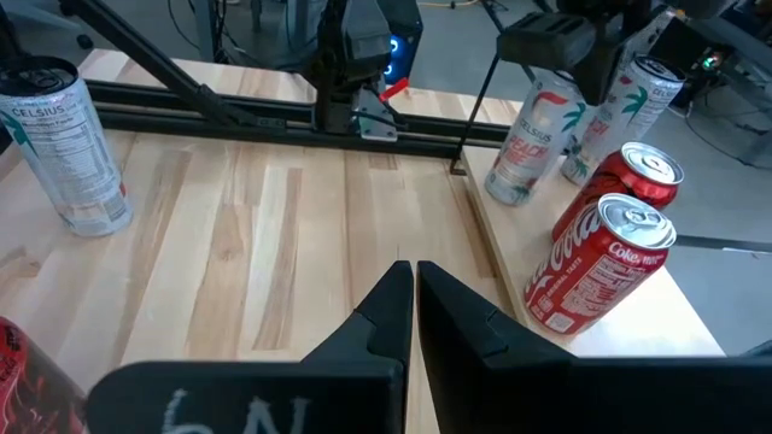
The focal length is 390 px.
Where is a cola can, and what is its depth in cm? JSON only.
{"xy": [609, 251], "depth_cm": 27.0}
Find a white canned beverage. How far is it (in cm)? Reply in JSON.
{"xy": [52, 124], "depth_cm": 28.3}
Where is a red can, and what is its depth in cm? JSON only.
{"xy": [639, 172], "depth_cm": 32.5}
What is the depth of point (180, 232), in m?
0.397
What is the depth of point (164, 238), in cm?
38.8
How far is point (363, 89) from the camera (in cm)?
54.9
